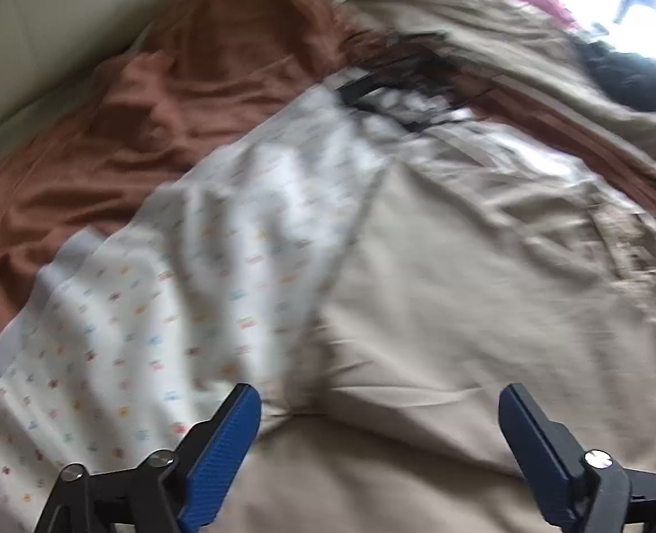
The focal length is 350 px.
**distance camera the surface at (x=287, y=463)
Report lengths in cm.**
Roughly 17.7 centimetres.

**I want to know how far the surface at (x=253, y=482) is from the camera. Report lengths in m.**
Roughly 0.167 metres.

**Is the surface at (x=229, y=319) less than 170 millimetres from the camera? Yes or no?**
No.

